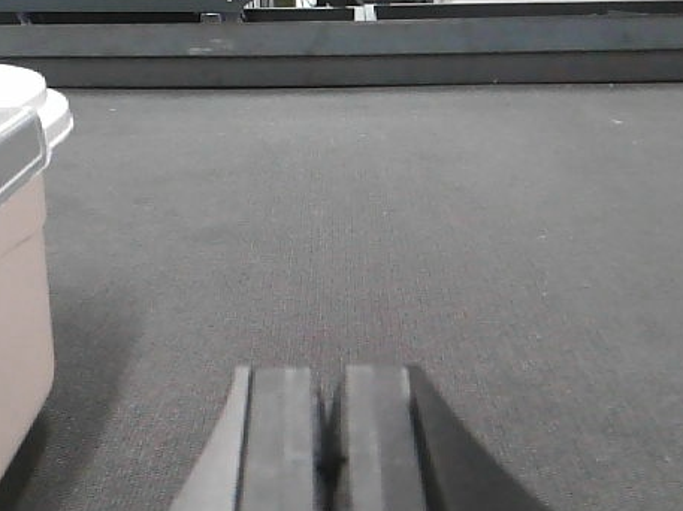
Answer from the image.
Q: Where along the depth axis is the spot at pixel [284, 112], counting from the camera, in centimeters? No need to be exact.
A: About 84 centimeters.
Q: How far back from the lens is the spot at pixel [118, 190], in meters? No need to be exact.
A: About 0.63 meters.
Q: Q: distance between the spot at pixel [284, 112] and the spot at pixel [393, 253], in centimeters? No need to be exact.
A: About 37 centimeters.
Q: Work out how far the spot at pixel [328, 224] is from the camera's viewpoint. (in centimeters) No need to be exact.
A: About 56 centimeters.
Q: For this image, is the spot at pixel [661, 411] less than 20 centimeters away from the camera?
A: No.
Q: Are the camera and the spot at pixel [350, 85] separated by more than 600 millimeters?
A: Yes.
